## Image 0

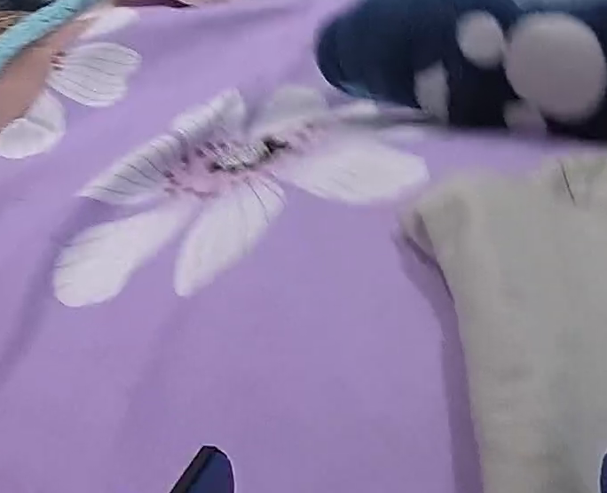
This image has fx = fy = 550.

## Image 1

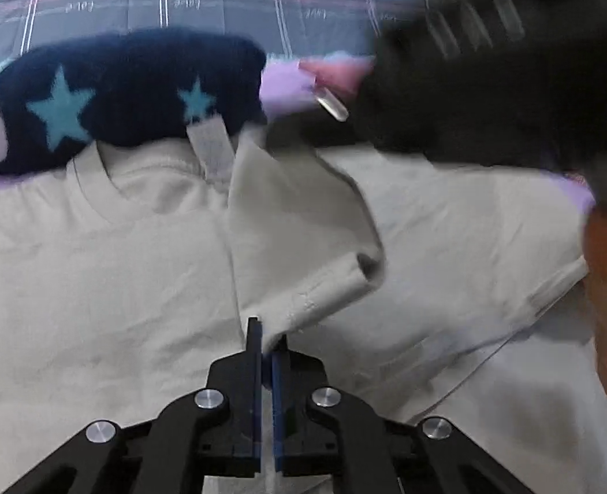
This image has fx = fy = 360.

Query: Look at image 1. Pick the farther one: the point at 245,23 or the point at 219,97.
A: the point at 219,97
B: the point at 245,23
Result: B
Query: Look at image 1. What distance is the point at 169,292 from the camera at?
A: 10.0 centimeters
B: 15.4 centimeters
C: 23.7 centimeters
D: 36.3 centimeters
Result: B
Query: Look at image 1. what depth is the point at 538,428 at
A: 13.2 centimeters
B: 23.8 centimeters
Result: A
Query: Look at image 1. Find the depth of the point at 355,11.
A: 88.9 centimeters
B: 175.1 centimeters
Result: A
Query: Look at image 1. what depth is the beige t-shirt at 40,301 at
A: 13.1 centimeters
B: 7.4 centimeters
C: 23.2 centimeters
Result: A
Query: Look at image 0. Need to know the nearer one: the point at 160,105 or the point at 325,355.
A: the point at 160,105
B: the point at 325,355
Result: B
